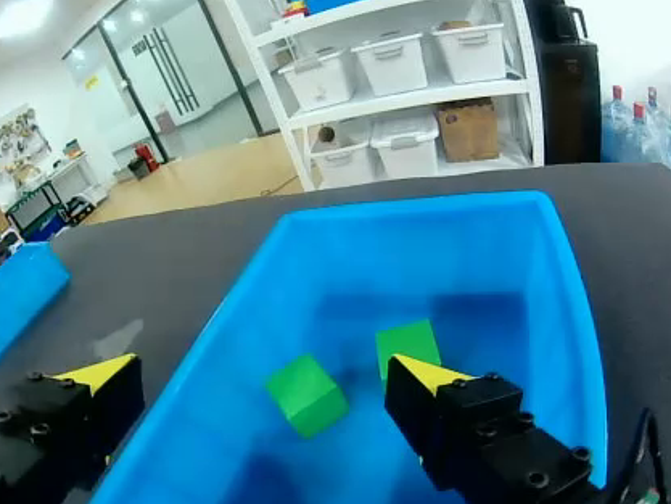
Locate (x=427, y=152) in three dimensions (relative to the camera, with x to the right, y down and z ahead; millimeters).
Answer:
(395, -411, 1355)

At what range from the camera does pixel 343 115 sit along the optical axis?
1.329 m

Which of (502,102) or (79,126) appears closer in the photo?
(502,102)

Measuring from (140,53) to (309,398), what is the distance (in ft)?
13.634

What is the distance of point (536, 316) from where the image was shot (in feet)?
0.556

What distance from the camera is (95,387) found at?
2.91 inches

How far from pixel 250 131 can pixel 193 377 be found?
356.1 cm

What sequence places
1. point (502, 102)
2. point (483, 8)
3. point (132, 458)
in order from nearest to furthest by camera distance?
point (132, 458), point (483, 8), point (502, 102)

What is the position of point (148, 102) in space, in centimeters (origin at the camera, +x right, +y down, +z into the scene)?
(-214.7, -179.4, 330.1)

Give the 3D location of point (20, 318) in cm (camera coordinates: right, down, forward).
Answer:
(-45.5, 10.6, 33.2)

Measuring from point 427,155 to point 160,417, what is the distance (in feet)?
4.642

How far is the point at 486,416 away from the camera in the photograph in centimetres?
7.4

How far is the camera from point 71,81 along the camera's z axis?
3129mm

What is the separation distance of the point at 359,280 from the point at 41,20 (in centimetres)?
490.9

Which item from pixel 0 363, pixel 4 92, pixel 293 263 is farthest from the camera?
pixel 4 92

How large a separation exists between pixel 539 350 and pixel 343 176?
1.453 metres

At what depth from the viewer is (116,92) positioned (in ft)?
10.657

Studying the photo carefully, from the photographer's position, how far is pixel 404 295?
230 mm

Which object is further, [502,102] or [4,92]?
[4,92]

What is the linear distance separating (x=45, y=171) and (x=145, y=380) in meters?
4.451

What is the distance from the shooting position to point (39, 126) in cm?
280.6

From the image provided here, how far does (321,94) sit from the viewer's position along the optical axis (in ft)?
4.430

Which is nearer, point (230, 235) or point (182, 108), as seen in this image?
point (230, 235)
